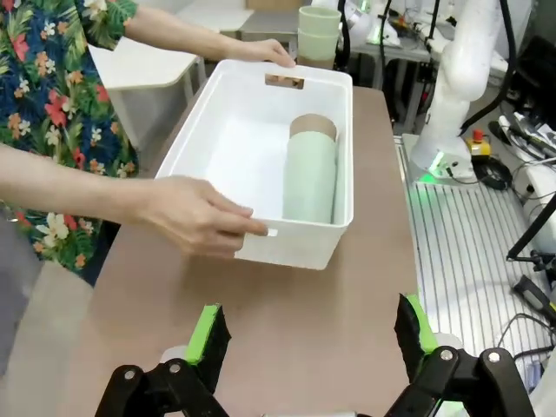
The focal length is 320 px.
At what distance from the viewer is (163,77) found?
41.65 inches

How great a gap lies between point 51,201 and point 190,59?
1.047 metres

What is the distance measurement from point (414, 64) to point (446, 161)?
1455mm

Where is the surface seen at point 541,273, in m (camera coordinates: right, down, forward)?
(0.761, 0.170, 0.677)

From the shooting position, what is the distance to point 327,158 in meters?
0.482

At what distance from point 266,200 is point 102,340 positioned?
38.3 cm

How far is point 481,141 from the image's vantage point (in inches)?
35.68

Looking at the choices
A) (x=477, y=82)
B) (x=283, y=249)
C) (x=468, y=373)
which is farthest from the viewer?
(x=477, y=82)

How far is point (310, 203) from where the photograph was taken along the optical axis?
44.1 cm

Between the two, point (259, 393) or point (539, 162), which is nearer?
point (259, 393)

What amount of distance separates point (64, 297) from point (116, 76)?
44.31 inches

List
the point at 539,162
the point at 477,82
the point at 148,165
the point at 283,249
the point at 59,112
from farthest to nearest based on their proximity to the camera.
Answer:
the point at 148,165, the point at 539,162, the point at 477,82, the point at 59,112, the point at 283,249

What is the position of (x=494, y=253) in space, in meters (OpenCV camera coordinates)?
(0.597, 0.107, 0.730)

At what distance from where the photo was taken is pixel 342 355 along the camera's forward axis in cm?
45.8

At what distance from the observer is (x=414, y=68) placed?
76.68 inches

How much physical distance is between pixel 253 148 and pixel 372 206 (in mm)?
277

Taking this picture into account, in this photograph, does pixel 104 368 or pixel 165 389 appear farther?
pixel 104 368

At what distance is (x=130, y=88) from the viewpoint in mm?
1045

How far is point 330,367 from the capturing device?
1.465 feet

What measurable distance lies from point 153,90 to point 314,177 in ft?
6.925

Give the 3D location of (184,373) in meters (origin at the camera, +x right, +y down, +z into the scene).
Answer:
(-0.030, 0.051, 0.089)

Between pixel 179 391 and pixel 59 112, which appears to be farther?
pixel 59 112

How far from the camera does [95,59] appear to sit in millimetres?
1105
